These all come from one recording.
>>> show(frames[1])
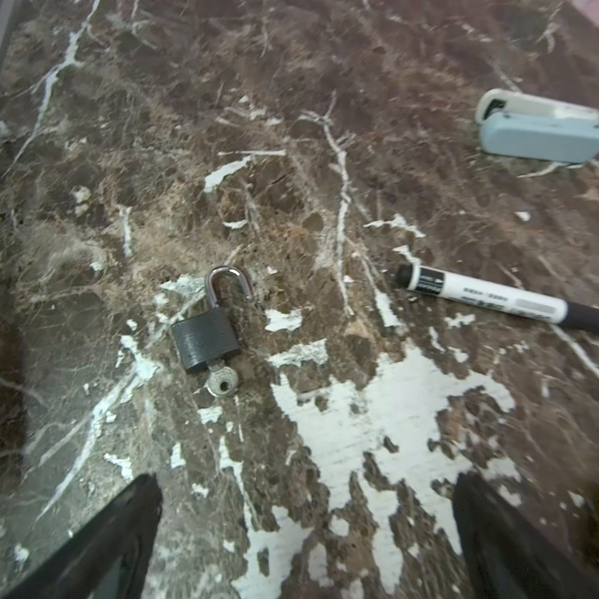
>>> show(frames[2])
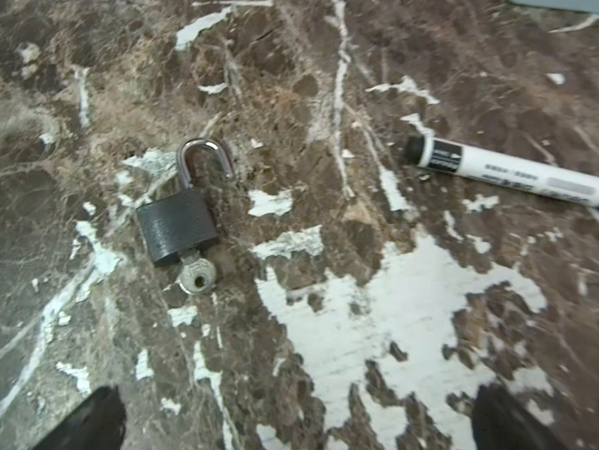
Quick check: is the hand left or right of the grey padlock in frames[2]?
right

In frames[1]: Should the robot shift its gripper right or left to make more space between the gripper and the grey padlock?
right

